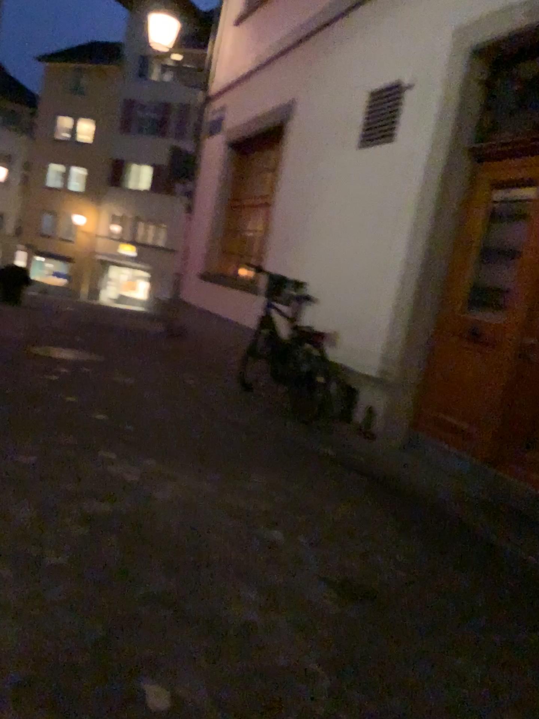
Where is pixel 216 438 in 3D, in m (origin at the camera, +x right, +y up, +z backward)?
(-0.36, -0.59, -4.08)

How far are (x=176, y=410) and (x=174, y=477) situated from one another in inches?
53.7

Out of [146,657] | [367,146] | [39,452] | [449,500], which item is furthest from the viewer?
[367,146]

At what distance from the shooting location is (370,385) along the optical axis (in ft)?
14.6

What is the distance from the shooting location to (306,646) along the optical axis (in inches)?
77.4

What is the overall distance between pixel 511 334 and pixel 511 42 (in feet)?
6.20

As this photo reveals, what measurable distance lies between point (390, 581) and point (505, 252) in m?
2.42

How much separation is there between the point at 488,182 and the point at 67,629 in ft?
12.0

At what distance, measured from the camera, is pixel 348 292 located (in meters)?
4.80

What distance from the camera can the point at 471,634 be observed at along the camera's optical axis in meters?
2.22

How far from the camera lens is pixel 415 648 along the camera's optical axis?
81.3 inches

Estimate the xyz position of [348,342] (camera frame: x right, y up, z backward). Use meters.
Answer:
(0.62, 0.07, -4.68)

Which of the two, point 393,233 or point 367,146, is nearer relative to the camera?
point 393,233

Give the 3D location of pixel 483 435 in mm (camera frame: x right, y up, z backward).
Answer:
(1402, -547, -3934)

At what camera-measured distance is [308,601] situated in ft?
7.38

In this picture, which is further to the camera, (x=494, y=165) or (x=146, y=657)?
(x=494, y=165)

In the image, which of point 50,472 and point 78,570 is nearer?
point 78,570

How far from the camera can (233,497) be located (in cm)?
313

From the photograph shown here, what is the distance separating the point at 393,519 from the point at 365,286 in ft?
6.55

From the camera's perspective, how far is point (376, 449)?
4316 mm

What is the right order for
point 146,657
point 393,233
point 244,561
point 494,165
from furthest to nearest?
1. point 393,233
2. point 494,165
3. point 244,561
4. point 146,657

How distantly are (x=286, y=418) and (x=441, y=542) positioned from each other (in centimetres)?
203

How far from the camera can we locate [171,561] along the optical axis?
93.2 inches
